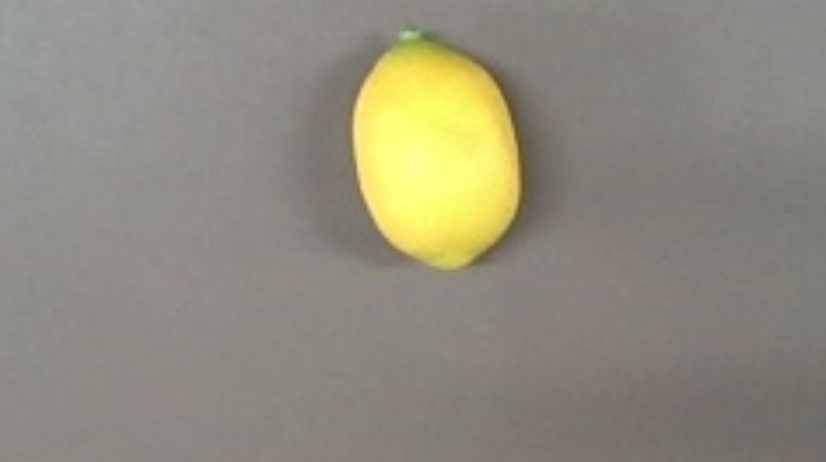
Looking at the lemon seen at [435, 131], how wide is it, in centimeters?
~6.1 centimeters
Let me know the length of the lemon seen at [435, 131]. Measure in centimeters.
~8.6 centimeters
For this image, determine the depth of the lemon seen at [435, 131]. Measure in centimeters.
~50.4 centimeters
